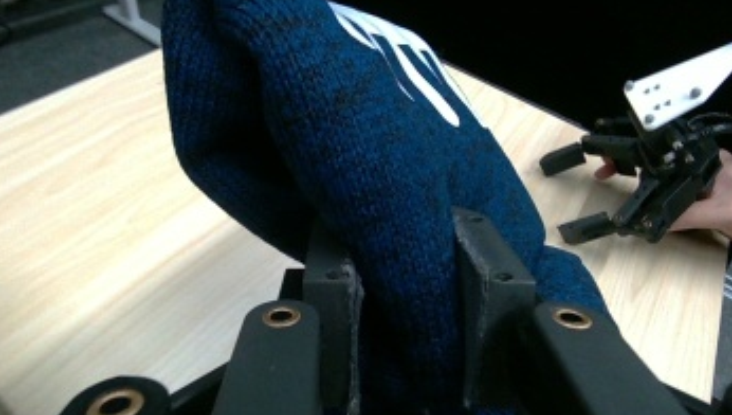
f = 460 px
Input: Estimate how far from the lens the spot at pixel (174, 286) is.
Output: Around 31.8 centimetres.
Input: Depth reading at the bunched knit seen at (407, 225)?
Output: Around 8.5 centimetres.
Input: From the camera's point of view, which is nearer: the spot at pixel (68, 7) or the spot at pixel (199, 212)?
Output: The spot at pixel (199, 212).
Input: So how far away from us is the spot at pixel (637, 202) in this picture?
Output: Around 36.7 centimetres.
Input: How far off is the spot at pixel (100, 56) from whoever took this picture?
Output: Around 162.3 centimetres.
Input: Estimate the distance between the camera and the spot at pixel (413, 390).
Output: Around 9.2 centimetres.
Input: Camera-to-spot at pixel (223, 62) range?
Output: Around 9.0 centimetres.
Input: How far is the bunched knit seen at (407, 225) located from the spot at pixel (199, 212)?
Output: Around 31.4 centimetres.
